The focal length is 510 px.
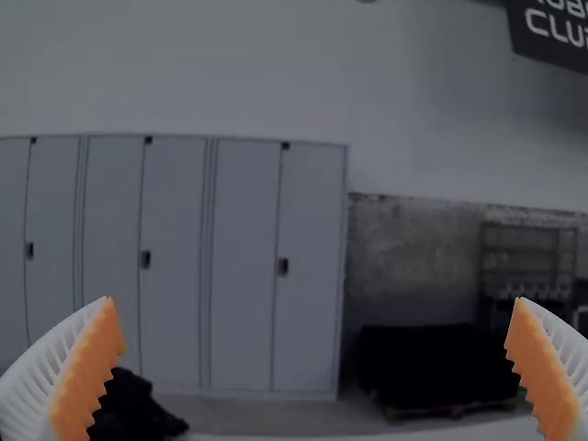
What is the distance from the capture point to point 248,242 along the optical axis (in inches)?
139.65

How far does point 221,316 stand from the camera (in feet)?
11.615

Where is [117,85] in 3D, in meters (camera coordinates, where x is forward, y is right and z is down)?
(3.621, -1.636, -1.154)

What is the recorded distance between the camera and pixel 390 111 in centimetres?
418.6

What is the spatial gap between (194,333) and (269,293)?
630 millimetres

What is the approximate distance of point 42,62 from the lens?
346.7 centimetres

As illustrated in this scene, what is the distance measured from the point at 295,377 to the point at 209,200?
56.54 inches

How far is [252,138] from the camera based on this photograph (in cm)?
352.7

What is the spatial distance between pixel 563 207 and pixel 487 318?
1444 millimetres

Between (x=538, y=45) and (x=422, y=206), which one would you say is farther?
(x=422, y=206)

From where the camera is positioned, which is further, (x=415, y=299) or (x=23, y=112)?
(x=415, y=299)

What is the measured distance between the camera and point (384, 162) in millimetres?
4199

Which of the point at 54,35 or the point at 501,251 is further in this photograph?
the point at 501,251

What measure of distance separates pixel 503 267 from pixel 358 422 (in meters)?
2.043

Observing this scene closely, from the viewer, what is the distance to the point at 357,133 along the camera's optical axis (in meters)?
4.137

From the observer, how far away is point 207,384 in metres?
3.533

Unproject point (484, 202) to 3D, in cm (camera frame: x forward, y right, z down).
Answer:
(438.0, 148.4, -24.4)

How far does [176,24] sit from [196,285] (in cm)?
212.7

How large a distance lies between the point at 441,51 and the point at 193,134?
2.372 meters

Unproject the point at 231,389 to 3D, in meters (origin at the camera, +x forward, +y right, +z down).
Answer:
(3.558, -0.666, 1.186)

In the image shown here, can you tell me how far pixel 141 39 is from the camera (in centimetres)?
365.7
